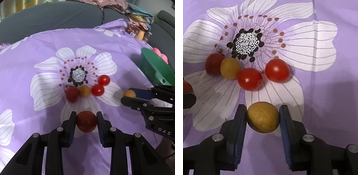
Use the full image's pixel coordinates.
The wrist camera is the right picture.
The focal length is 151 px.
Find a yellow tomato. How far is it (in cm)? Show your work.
Location: (263, 117)
Edge pixels: (263, 101), (263, 133)
Size in the image = 133 − 101 = 32 px
Physical size ≈ 2.4 cm
Distance from the camera = focal length × physical size ÷ size in the image = 151 × 2.4 ÷ 32 = 11.3 cm
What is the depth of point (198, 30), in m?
0.214
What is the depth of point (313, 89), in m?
0.162
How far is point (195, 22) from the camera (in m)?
0.219
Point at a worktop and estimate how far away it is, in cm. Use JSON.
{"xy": [349, 88], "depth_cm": 14.5}
